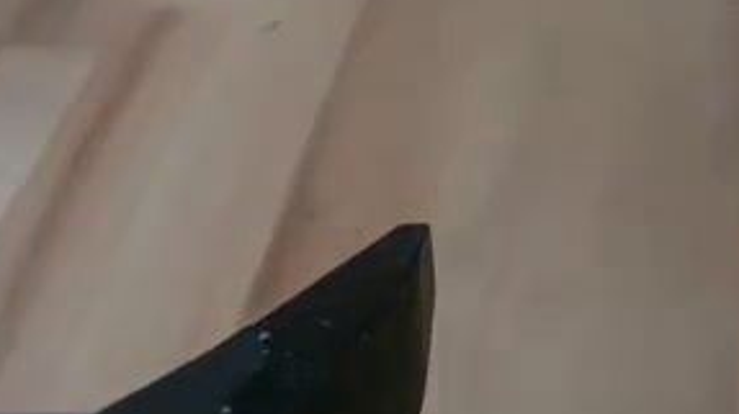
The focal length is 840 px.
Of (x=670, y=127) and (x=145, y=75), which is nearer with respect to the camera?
(x=670, y=127)

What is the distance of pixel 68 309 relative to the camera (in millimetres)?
272

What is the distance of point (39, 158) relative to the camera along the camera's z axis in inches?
12.00

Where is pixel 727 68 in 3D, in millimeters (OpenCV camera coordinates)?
(114, -44, 250)

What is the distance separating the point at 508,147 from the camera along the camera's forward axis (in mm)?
258

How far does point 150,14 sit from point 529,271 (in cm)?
17.9

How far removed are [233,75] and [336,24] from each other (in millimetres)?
40

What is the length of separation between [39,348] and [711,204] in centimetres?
20.0

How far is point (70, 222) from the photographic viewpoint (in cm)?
28.8

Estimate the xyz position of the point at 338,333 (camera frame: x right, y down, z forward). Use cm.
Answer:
(-0.2, 1.1, 7.7)

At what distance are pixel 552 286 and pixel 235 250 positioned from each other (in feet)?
0.318

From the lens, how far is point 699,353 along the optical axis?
0.213 metres

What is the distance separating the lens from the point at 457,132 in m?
0.266

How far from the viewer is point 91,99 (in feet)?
1.025

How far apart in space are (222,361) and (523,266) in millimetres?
174

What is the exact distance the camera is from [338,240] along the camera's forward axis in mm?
259

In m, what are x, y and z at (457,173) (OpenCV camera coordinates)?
(0.027, -0.010, 0.259)

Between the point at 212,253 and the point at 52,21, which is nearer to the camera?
the point at 212,253

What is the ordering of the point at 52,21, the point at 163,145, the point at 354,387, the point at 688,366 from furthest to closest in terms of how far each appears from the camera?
the point at 52,21 > the point at 163,145 > the point at 688,366 > the point at 354,387

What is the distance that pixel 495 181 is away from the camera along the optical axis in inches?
9.98

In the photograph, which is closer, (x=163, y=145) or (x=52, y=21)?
(x=163, y=145)

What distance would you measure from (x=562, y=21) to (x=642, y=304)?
4.14 inches

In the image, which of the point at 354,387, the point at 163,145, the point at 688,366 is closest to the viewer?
the point at 354,387
